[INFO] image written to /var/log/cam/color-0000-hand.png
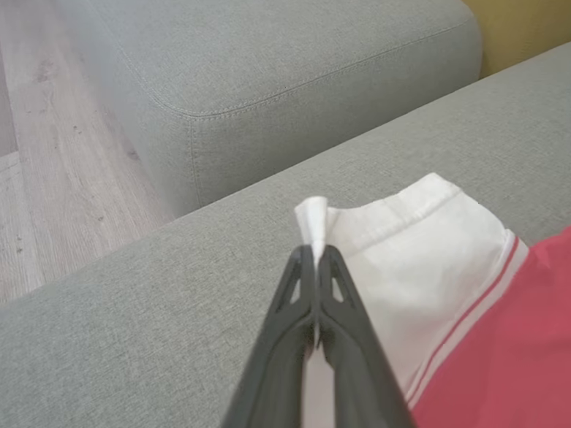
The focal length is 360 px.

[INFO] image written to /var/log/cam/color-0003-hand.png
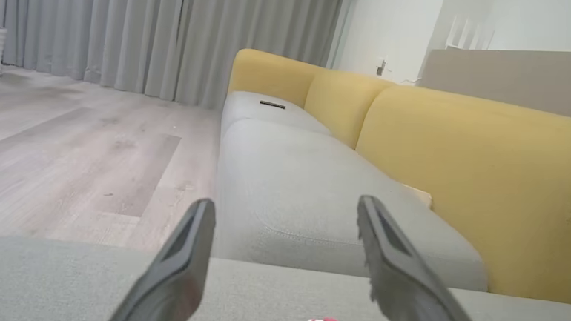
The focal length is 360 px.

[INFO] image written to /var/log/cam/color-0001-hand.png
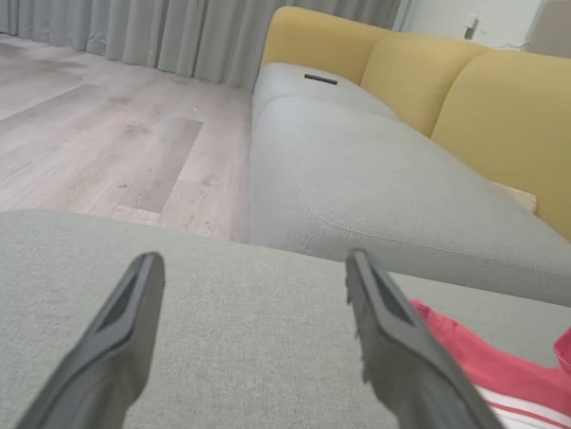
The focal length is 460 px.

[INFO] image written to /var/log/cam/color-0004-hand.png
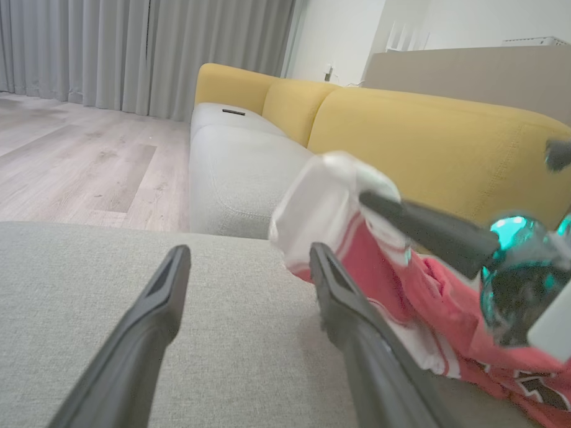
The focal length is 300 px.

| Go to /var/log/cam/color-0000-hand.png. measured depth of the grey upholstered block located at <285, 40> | 47.2 cm |
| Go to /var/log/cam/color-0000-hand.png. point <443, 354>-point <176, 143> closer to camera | point <443, 354> |
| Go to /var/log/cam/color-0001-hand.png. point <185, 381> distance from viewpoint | 28.2 cm |
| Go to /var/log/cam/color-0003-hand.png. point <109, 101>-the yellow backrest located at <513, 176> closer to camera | the yellow backrest located at <513, 176> |
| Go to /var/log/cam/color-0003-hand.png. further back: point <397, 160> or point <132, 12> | point <132, 12> |
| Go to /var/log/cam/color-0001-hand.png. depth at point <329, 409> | 28.9 cm |
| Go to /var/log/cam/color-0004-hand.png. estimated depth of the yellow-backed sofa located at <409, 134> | 100.5 cm |
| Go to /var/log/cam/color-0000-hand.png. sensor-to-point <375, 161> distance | 30.5 cm |
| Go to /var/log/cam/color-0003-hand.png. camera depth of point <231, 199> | 89.2 cm |
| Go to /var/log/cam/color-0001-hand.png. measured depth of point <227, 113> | 274.9 cm |
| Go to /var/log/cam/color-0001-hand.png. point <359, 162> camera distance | 94.4 cm |
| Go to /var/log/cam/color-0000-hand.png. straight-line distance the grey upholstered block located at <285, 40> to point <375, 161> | 25.8 cm |
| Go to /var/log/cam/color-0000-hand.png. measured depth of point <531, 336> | 18.4 cm |
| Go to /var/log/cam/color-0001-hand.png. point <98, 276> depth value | 36.3 cm |
